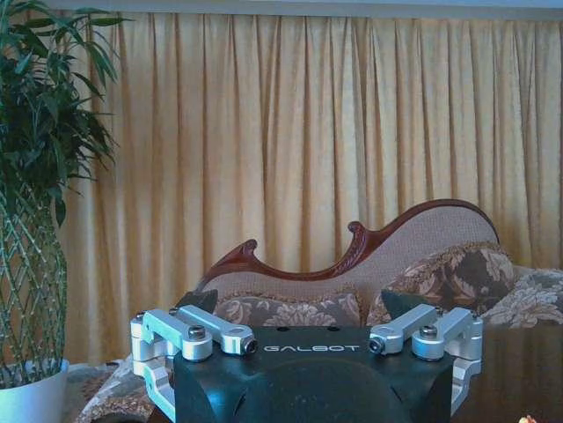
> Compute the depth of the spot at pixel 22,263 in camera coordinates.
a. 0.16 m
b. 0.73 m
c. 0.35 m
d. 1.54 m
d
> In this picture, how far from the camera is the spot at pixel 547,54?
a. 3.78 m
b. 5.61 m
c. 2.54 m
d. 1.71 m
c
> Who is nearer to the camera, the spot at pixel 66,122 or the spot at pixel 127,226?
a. the spot at pixel 127,226
b. the spot at pixel 66,122
b
> Is the distance from the camera to the spot at pixel 21,130 greater than the distance to the spot at pixel 309,26?
a. Yes
b. No
b
> Distance of the spot at pixel 190,259 from camera < 1.4 m?
a. Yes
b. No
b
> Now find how far the spot at pixel 309,26 is from the spot at pixel 127,226.
a. 5.64 m
b. 3.19 m
c. 1.81 m
c
> Give an estimate of the distance between the spot at pixel 190,259 and the spot at pixel 22,263.
a. 1.37 m
b. 1.97 m
c. 0.66 m
d. 0.95 m
d
